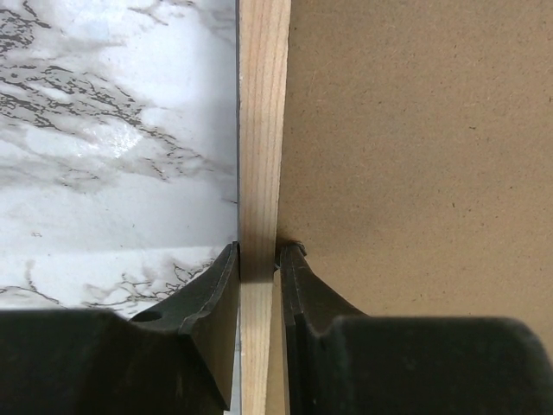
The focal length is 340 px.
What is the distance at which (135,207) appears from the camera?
0.463ft

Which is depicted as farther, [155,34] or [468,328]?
[155,34]

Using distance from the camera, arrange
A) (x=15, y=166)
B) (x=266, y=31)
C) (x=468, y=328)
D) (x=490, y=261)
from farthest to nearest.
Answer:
(x=490, y=261) > (x=15, y=166) > (x=266, y=31) > (x=468, y=328)

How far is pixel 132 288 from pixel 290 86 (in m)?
0.120

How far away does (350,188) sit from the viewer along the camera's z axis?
0.139m

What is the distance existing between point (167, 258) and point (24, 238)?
5.9 centimetres

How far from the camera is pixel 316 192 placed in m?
0.138

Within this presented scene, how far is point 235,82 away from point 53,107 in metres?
0.064

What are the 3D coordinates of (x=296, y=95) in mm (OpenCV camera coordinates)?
(6, -41, 119)

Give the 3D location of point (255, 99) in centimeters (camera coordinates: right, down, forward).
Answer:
(-0.7, -3.6, 10.8)

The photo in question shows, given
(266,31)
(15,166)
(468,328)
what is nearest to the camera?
(468,328)

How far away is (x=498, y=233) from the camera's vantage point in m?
0.159

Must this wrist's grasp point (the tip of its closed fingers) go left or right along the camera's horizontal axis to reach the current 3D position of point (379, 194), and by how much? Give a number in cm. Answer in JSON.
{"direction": "right", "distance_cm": 4.9}

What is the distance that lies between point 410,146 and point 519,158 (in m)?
0.050

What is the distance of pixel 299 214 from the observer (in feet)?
0.469

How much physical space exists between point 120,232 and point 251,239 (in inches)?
2.37

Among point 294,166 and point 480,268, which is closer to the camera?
point 294,166

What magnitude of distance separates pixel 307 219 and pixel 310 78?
0.185ft

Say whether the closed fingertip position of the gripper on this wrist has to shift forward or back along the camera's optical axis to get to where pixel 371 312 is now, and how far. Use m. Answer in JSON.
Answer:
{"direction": "forward", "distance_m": 0.028}

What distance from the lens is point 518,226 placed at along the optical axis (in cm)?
15.8

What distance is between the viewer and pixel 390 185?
0.460 feet

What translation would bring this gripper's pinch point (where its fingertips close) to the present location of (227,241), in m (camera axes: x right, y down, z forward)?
(-0.017, -0.005, 0.008)

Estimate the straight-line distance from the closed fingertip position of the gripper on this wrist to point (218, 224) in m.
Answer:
0.024

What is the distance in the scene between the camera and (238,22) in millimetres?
103

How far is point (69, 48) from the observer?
107mm

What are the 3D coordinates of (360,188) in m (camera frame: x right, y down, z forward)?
(0.034, -0.009, 0.140)

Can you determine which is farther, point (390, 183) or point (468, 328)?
point (390, 183)
